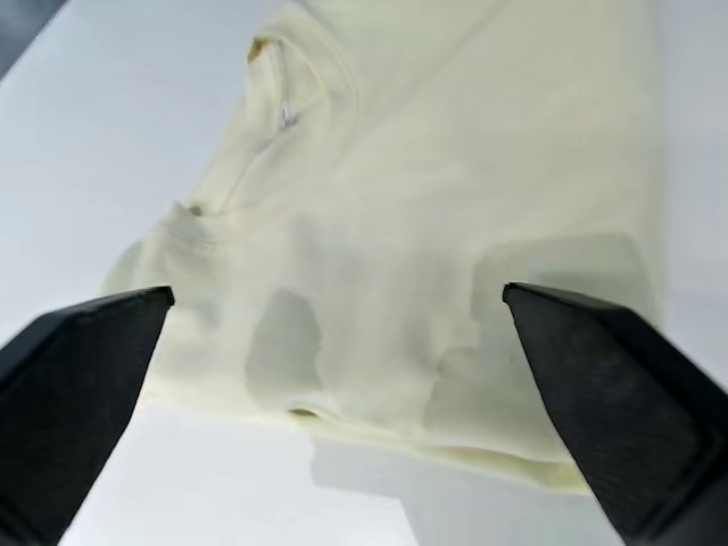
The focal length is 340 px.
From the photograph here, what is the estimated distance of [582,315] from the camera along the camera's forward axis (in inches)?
2.65

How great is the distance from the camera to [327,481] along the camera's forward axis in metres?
0.129

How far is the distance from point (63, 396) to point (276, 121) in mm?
196

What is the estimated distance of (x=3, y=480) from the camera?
0.049 m

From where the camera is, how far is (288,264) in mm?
147

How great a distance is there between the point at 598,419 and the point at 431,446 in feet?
0.212

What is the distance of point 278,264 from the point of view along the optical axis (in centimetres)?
14.9

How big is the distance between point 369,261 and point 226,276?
6.9cm

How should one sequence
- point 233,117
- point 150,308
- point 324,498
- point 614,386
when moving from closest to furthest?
point 614,386 → point 150,308 → point 324,498 → point 233,117

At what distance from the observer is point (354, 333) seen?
119 millimetres

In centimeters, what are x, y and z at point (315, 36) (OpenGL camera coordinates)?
(-3.1, 16.5, -22.6)

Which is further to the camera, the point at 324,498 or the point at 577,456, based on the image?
the point at 324,498

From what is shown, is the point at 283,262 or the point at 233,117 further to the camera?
the point at 233,117

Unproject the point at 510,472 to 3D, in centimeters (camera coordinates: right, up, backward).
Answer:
(4.5, -5.6, -10.4)

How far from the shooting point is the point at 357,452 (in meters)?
0.126

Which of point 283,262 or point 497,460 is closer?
point 497,460

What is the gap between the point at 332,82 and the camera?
0.209 metres

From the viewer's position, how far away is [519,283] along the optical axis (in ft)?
0.303

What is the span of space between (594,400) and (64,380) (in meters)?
0.097

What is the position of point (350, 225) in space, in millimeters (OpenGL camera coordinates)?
(-5, 27, -146)

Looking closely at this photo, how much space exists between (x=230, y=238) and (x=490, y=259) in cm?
12.2

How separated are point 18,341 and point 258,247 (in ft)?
0.346

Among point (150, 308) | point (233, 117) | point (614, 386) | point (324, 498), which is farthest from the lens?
point (233, 117)
